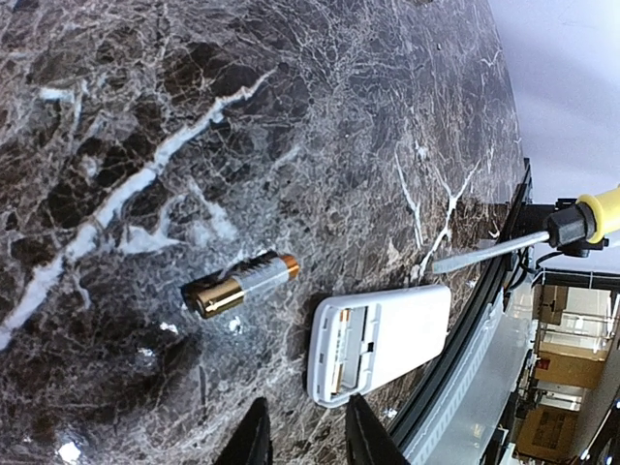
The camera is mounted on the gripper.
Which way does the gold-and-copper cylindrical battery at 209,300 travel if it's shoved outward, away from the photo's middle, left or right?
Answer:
Left
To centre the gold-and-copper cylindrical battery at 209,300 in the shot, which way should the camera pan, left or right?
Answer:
Left
